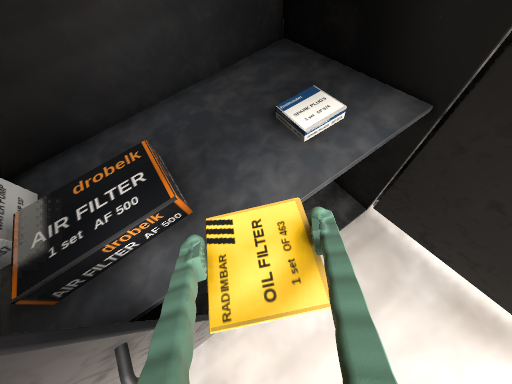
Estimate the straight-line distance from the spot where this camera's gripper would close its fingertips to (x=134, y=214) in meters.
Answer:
0.213

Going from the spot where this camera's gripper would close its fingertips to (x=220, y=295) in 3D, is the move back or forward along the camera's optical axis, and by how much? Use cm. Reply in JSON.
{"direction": "back", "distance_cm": 3.1}

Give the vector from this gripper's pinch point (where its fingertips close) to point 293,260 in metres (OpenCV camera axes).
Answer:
(0.026, 0.014, -0.026)

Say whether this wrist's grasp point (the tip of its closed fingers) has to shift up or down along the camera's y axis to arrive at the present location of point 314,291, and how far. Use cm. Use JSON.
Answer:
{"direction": "down", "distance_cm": 3.0}

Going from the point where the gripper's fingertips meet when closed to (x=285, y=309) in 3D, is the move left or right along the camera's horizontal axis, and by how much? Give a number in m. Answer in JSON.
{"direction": "right", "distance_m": 0.018}

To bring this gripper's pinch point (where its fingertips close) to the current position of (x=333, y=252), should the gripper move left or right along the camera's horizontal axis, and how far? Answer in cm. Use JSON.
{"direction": "right", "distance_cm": 4.0}

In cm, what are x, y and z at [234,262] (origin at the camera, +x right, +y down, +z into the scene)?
(-1.6, 5.4, 15.0)

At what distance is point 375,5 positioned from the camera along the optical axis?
36.4 cm

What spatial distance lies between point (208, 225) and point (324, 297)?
104 millimetres

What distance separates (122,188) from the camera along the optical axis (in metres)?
0.315

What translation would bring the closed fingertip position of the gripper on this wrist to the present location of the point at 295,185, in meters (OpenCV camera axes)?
(0.066, -0.047, 0.163)

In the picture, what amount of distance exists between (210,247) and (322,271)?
87mm

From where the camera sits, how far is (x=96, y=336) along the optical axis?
0.166 meters

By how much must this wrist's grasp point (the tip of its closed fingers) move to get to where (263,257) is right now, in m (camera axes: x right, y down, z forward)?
(0.004, 0.013, -0.021)

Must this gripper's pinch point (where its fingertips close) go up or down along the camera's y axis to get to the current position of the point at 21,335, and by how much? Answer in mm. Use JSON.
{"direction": "down", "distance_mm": 54}

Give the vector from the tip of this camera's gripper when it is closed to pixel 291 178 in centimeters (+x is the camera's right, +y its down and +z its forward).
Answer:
(6.0, -6.0, 17.2)

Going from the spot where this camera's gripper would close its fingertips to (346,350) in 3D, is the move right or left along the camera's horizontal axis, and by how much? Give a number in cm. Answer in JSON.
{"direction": "right", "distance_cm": 2.4}

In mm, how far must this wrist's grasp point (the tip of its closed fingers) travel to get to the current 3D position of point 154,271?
216

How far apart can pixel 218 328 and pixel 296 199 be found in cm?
11.0

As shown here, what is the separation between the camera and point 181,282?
0.359 ft
